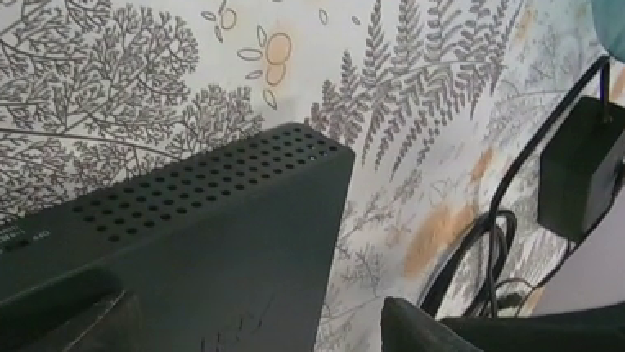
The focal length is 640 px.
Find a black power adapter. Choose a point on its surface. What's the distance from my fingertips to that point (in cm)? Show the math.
Where the fingertips would meet: at (257, 308), depth ≈ 14.9 cm
Black power adapter: at (583, 166), depth ≈ 42.5 cm
Forward = object depth − fingertip depth = 42.5 − 14.9 = 27.6 cm
Right of the fingertips ≈ 21.4 cm
Down from the fingertips ≈ -6.1 cm
Straight-line distance = √(forward² + right² + down²) = √(27.6² + 21.4² + (-6.1)²) = 35.5 cm
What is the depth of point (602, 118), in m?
0.428
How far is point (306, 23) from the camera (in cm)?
19.3
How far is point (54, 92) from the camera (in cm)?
14.1
